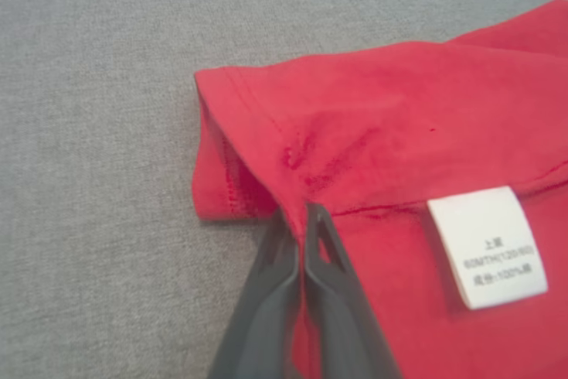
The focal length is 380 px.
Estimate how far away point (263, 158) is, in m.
0.11
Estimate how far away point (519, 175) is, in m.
0.12
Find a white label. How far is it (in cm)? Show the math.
Pixel: (481, 221)
Edges: (470, 192), (510, 300)
Size in pixels = √((510 - 470)² + (300 - 192)²) = 115 px
Actual size ≈ 3.3 cm
Depth = focal length × actual size / size in pixels = 380 × 3.3 / 115 = 10.9 cm
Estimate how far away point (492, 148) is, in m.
0.13
